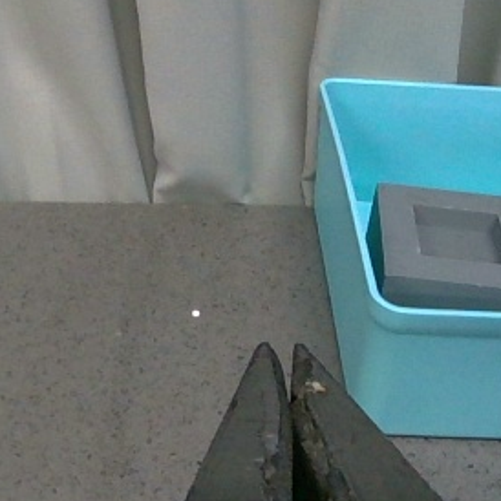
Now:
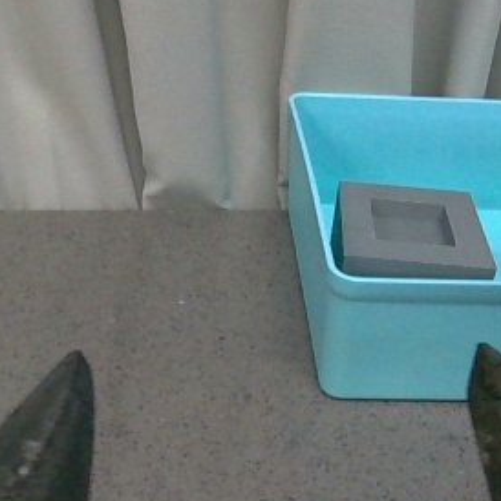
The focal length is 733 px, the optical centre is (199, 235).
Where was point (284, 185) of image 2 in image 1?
[310, 179]
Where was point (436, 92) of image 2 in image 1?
[485, 79]
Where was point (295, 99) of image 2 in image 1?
[326, 85]
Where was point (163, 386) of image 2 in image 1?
[174, 415]
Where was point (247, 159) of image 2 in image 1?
[270, 151]
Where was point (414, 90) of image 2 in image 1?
[460, 76]
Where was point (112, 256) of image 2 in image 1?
[119, 258]
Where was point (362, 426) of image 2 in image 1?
hidden
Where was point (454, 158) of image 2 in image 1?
out of view
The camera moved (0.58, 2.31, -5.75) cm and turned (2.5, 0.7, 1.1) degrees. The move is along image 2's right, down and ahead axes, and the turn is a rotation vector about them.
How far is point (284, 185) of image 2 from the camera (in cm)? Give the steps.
Same point in image 1: (310, 179)
Lens distortion: small
Without the rotation = (310, 179) rotated by (-2.5, -0.7, -1.1) degrees = (300, 209)
Disparity in y = 209 − 185 = 24 px
Pixels from centre = 209 − 235 = -26 px
Depth = (focal length × move down − pixels from centre × move ahead) ÷ disparity = (733 × 2.31 − (-26) × (-5.75)) ÷ 24 = (1693.23 − 149.5) ÷ 24 = 1543.73 ÷ 24 = 64.3 cm
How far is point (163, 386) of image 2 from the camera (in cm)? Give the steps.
Same point in image 1: (174, 415)
Lens distortion: small
Without the rotation = (174, 415) rotated by (-2.5, -0.7, -1.1) degrees = (168, 450)
Disparity in y = 450 − 386 = 64 px
Pixels from centre = 450 − 235 = 215 px
Depth = (focal length × move down − pixels from centre × move ahead) ÷ disparity = (733 × 2.31 − 215 × (-5.75)) ÷ 64 = (1693.23 − (-1236.25)) ÷ 64 = 2929.48 ÷ 64 = 45.8 cm
